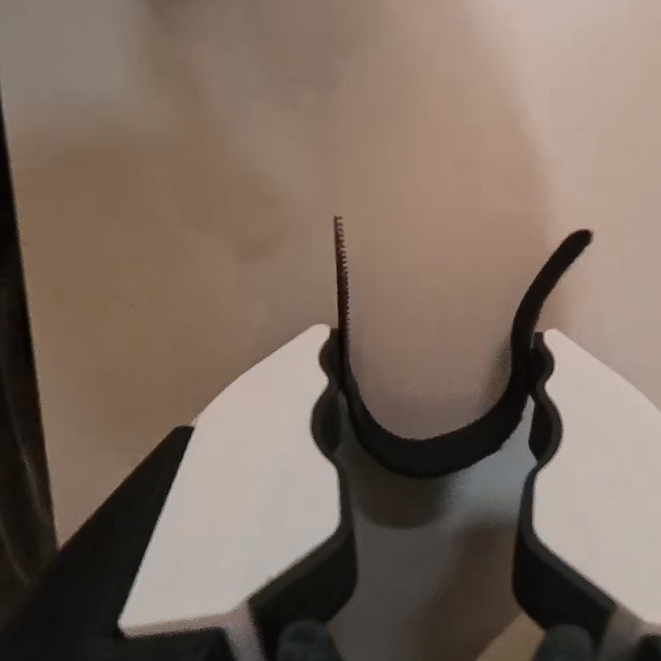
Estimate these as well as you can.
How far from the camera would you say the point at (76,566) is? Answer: 3.0 inches.
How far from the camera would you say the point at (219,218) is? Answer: 6.7 inches.
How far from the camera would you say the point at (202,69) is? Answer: 6.7 inches.
